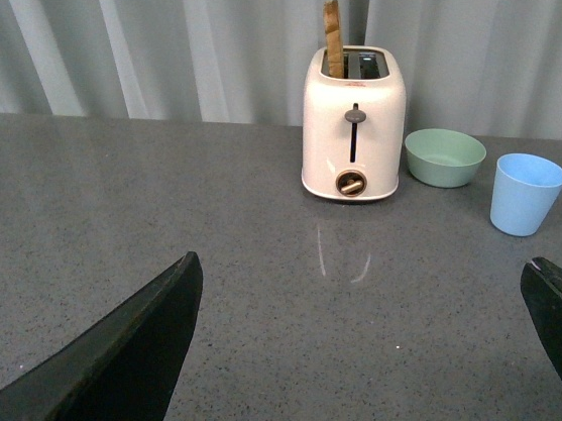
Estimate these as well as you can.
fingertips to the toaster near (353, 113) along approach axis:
36.1cm
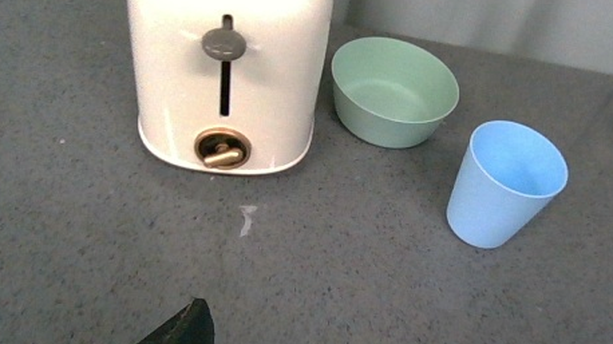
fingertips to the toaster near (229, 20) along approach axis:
24.5cm
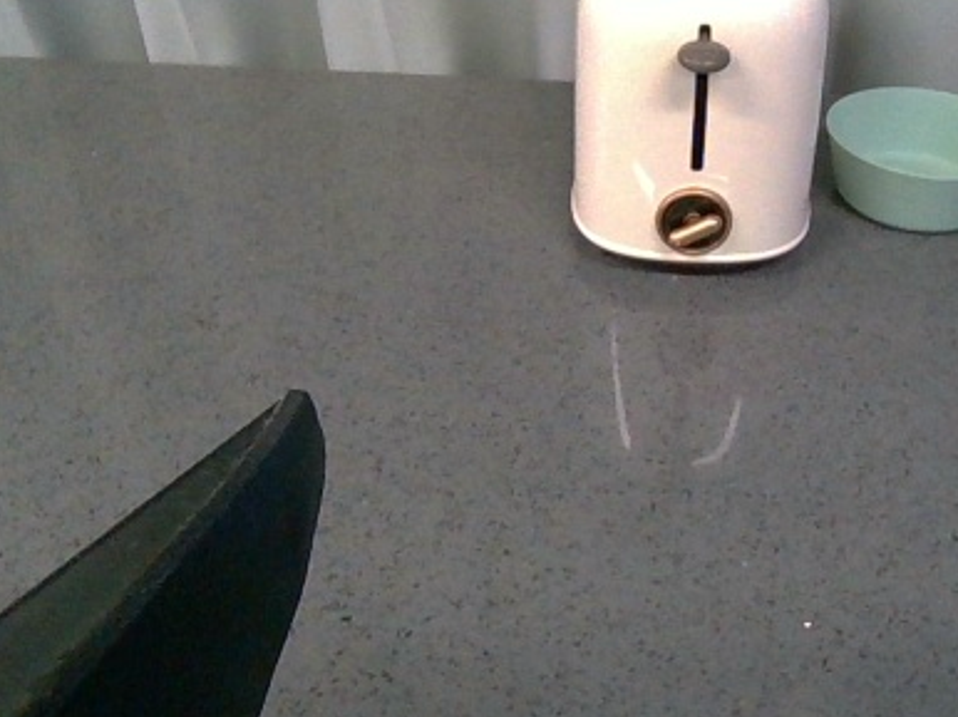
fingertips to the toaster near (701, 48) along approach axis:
35.9cm
